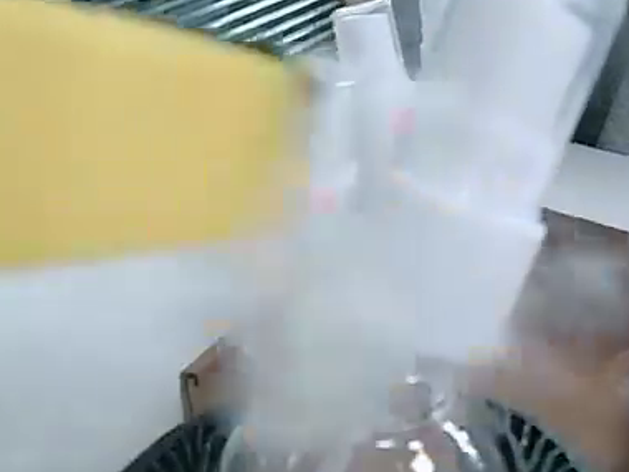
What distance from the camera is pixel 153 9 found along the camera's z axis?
935mm

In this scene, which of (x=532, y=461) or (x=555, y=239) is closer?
(x=532, y=461)

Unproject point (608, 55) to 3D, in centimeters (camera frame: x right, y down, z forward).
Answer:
(18.3, -11.2, 46.3)

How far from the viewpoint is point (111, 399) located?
295 millimetres

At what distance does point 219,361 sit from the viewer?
0.756ft

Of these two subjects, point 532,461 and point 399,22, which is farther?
point 399,22

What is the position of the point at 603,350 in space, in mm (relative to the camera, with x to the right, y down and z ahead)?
(123, 48, 306)

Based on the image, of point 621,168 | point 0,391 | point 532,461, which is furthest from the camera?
point 621,168

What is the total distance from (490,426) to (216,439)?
0.133 feet

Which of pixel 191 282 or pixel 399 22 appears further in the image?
pixel 399 22

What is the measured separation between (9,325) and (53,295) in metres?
0.02

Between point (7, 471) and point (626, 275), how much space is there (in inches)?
9.76

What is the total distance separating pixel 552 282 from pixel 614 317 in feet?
0.10

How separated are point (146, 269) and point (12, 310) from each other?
60 millimetres

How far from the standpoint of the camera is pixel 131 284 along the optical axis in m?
0.36

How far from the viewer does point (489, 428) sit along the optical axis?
0.10m

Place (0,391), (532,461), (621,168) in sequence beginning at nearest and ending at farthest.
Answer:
(532,461) → (0,391) → (621,168)

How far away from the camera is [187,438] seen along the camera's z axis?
0.11 m

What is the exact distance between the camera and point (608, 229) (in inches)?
11.73

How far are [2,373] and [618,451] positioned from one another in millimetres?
242

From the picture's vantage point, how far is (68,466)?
26.9cm

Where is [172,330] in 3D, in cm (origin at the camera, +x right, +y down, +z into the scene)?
(-6.1, 4.1, 32.9)

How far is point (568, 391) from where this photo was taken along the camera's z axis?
289 mm
